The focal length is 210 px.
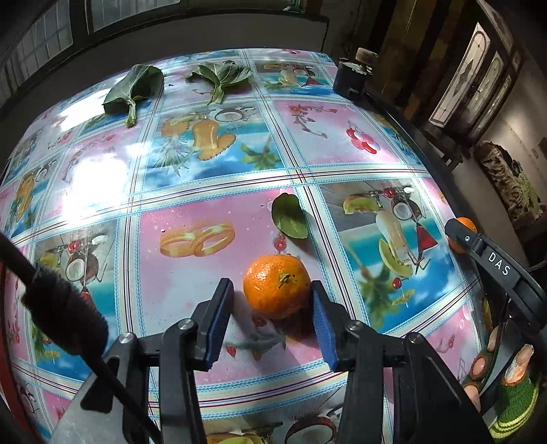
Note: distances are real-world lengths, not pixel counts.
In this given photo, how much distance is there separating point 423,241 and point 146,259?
0.760 feet

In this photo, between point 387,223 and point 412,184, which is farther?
point 412,184

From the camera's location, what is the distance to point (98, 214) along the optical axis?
0.14 m

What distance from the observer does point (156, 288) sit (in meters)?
0.12

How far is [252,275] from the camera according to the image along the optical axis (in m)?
0.11

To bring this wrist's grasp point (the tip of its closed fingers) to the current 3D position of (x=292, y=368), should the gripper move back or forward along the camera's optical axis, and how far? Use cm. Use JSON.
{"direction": "back", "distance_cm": 2.3}

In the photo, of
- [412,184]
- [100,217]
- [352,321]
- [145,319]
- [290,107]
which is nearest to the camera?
[352,321]

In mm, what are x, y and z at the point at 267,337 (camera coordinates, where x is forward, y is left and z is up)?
(116, 2, -64)

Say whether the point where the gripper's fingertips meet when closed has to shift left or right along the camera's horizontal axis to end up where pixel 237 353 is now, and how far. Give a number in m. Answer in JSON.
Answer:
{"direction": "left", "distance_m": 0.020}

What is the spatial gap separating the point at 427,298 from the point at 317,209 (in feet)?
0.40

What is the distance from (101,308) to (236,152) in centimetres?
17.3

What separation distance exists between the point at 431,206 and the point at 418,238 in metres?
0.06

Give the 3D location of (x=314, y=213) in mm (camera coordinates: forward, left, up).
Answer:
(159, -33, 13)

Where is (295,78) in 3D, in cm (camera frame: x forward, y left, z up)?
(28.7, -4.1, 25.9)

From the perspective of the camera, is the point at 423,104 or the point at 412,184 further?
the point at 423,104

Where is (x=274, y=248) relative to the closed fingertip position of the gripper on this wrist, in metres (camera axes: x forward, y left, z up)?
(0.012, -0.002, 0.023)

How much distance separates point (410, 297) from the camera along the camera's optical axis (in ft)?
0.44

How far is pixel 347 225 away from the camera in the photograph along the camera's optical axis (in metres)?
0.16

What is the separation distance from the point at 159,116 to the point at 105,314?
22.6 centimetres

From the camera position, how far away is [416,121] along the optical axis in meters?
1.10

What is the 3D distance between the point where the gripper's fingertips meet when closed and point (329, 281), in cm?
3.9

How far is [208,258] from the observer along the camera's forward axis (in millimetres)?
135

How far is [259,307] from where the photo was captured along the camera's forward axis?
107 millimetres

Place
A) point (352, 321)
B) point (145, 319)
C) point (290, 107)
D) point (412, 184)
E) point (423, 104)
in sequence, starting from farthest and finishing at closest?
point (423, 104) → point (290, 107) → point (412, 184) → point (145, 319) → point (352, 321)

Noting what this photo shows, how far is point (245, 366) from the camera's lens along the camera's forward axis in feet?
0.35

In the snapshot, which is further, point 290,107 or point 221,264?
point 290,107

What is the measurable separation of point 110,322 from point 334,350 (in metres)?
0.14
